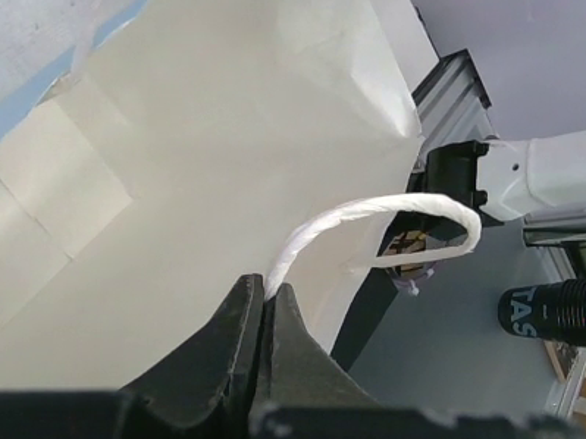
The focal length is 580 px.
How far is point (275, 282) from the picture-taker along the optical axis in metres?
0.135

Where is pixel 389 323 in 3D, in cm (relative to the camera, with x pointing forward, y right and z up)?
(65.3, 10.9, -11.8)

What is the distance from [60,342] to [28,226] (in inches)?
3.30

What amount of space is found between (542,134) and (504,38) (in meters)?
0.155

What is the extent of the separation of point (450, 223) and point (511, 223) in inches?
14.77

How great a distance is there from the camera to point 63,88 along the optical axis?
1.361 feet

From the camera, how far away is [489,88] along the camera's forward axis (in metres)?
0.842

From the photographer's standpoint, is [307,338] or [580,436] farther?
[307,338]

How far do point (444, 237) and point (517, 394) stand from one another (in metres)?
0.392

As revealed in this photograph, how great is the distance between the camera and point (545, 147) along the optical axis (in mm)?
485

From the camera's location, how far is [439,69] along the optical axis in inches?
31.20

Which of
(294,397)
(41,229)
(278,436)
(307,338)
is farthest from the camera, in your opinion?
(41,229)

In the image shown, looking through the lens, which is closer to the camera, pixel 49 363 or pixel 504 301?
pixel 49 363

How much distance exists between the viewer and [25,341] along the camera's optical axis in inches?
14.59

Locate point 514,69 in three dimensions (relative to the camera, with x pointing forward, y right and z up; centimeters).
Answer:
(80.2, 30.6, 20.7)

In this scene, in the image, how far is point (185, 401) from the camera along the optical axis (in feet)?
0.239

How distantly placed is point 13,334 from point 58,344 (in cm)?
3.1

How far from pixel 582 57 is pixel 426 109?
208 millimetres

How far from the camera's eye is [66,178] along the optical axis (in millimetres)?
411

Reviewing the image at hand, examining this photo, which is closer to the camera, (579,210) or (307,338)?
(307,338)

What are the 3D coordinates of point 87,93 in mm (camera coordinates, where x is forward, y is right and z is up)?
(413, -148, 91)

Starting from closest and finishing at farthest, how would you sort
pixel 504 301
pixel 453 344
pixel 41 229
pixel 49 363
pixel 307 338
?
pixel 307 338
pixel 49 363
pixel 41 229
pixel 453 344
pixel 504 301

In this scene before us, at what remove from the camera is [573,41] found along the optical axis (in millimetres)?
734
